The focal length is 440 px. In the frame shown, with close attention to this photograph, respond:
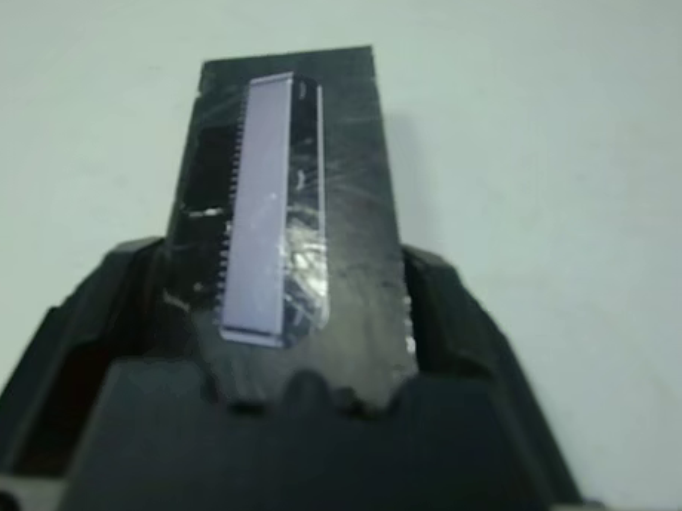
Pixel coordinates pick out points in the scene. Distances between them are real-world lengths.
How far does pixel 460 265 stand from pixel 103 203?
0.397ft

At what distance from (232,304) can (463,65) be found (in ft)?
0.48

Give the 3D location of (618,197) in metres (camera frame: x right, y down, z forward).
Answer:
(0.081, -0.016, 0.142)

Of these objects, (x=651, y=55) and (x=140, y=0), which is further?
(x=140, y=0)

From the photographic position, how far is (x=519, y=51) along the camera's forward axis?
18.7 centimetres

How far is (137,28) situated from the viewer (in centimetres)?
21.6

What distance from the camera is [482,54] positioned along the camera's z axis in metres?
0.19

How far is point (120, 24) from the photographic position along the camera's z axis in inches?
8.65

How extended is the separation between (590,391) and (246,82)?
0.12 metres

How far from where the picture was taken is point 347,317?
8.4 cm

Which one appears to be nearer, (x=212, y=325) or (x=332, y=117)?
(x=212, y=325)

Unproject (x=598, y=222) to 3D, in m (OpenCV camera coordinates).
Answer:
(0.072, -0.009, 0.137)

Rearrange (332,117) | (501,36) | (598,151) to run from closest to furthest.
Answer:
(332,117) < (598,151) < (501,36)

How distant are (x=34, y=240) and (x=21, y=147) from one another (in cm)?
5.6

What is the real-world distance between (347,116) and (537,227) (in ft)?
0.21

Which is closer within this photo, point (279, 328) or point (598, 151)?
point (279, 328)

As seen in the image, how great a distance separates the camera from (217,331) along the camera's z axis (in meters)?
0.08

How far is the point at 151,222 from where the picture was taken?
142 millimetres

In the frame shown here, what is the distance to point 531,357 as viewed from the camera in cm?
11.3

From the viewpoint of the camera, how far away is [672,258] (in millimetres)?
130

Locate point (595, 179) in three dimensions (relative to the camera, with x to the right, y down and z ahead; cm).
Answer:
(7.6, -2.2, 14.7)

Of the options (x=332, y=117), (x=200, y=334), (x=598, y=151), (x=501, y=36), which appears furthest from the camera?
(x=501, y=36)

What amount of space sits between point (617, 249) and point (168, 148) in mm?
149
